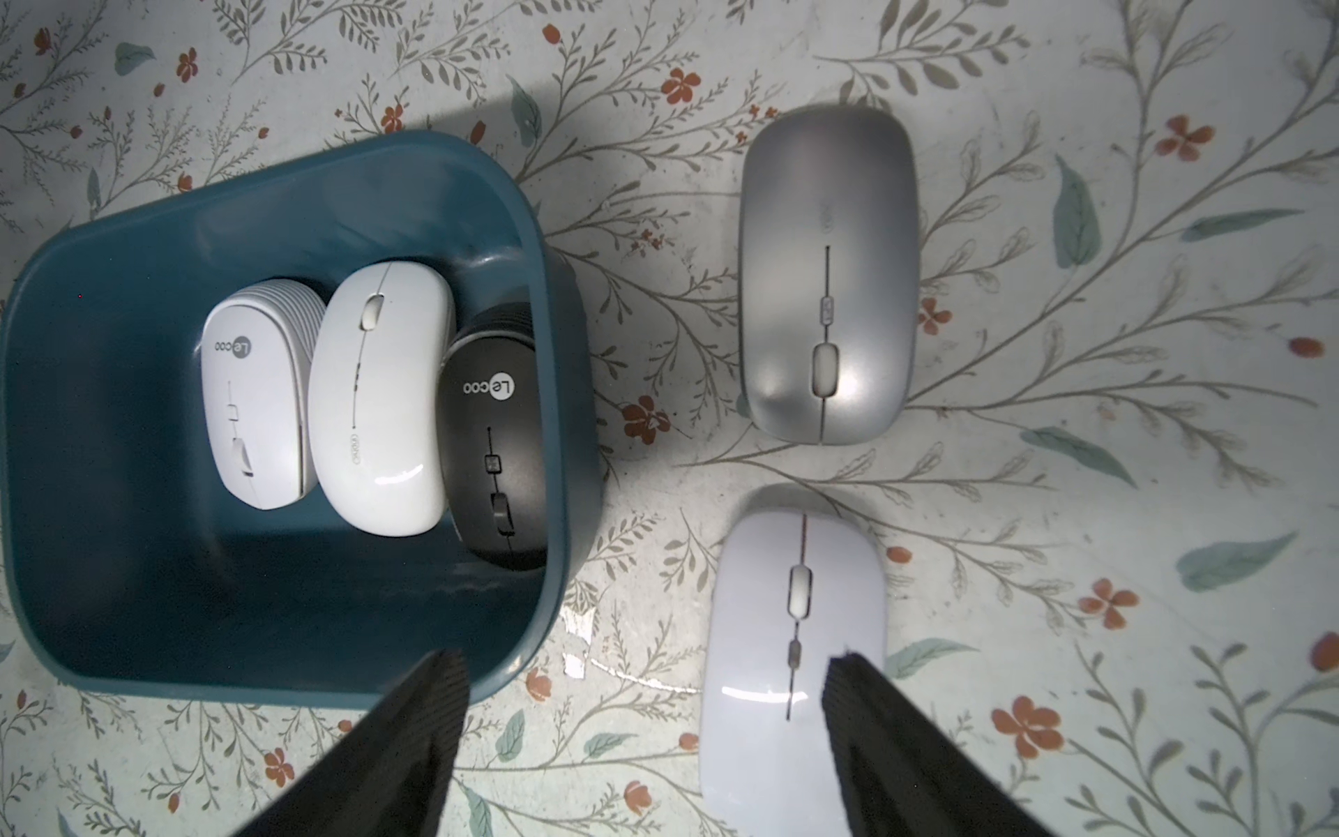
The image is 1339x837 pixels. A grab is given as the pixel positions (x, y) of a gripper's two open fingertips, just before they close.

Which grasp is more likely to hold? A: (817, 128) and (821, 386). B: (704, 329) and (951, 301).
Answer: B

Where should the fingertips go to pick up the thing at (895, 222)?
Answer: [[709, 285], [942, 271]]

